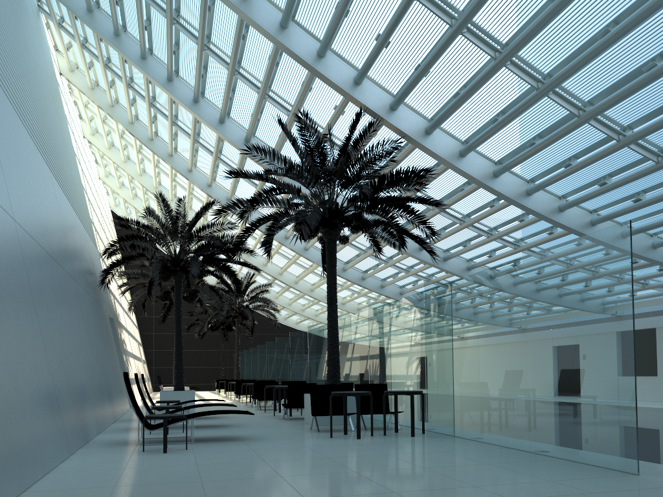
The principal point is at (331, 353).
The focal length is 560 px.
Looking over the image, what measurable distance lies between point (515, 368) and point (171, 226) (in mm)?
11968

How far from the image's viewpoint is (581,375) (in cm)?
659

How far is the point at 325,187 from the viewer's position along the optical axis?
13455 mm

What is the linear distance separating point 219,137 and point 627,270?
15782 millimetres

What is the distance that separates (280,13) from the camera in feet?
39.3

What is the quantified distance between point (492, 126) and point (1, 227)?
30.6ft

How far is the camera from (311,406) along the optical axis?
11.1 meters

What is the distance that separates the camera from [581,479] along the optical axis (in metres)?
5.59

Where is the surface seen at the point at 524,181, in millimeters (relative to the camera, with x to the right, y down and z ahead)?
(4586, -4097, 13441)

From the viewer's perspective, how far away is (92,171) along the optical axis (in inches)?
1124

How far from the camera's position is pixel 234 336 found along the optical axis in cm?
4214

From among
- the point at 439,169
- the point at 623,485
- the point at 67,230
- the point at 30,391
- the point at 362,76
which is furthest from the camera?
the point at 439,169

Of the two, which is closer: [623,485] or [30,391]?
[623,485]

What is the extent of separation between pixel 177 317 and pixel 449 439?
10712 mm

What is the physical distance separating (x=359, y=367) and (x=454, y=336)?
5.10 m

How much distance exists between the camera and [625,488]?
5.13 m

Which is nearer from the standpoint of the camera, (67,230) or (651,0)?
(651,0)

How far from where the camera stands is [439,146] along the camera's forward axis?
1288 cm

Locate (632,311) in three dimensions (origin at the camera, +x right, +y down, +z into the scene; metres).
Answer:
(3.13, -0.43, 5.86)

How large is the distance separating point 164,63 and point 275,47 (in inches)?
249

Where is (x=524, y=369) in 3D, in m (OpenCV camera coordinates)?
(2.62, 0.21, 7.65)

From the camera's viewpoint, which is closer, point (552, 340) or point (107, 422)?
point (552, 340)

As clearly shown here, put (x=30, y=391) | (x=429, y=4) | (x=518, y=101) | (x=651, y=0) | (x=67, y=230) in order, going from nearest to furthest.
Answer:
(x=30, y=391) → (x=651, y=0) → (x=429, y=4) → (x=518, y=101) → (x=67, y=230)
